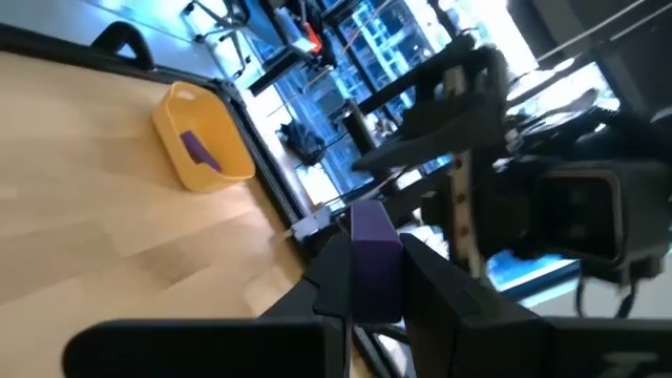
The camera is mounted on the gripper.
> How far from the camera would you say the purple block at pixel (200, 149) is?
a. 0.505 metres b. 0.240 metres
a. 0.505 metres
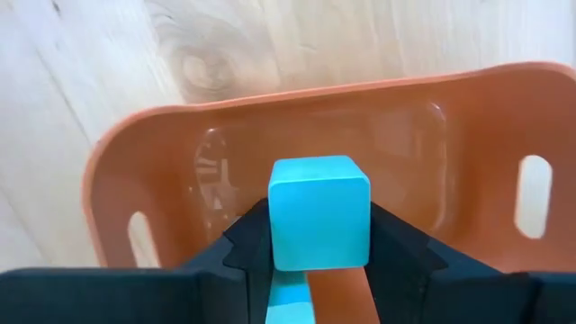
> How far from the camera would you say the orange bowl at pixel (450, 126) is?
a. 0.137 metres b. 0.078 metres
a. 0.137 metres
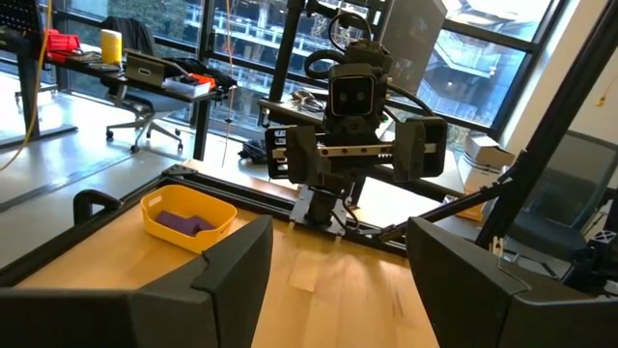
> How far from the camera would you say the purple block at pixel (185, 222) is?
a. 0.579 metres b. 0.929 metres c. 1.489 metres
a. 0.579 metres
